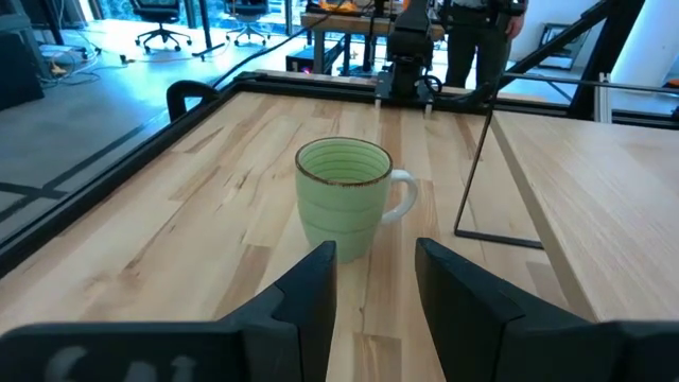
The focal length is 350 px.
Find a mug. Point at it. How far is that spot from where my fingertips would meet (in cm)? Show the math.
Where the fingertips would meet: pixel (375, 254), depth ≈ 11.0 cm
Mug: pixel (344, 198), depth ≈ 28.4 cm
Ahead = object depth - fingertip depth = 28.4 - 11.0 = 17.4 cm
Right of the fingertips ≈ -0.9 cm
Down from the fingertips ≈ -1.5 cm
Total distance = √(ahead² + right² + down²) = √(17.4² + (-0.9)² + (-1.5)²) = 17.5 cm
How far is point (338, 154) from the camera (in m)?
0.348
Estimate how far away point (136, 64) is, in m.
3.690
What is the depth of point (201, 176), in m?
0.466
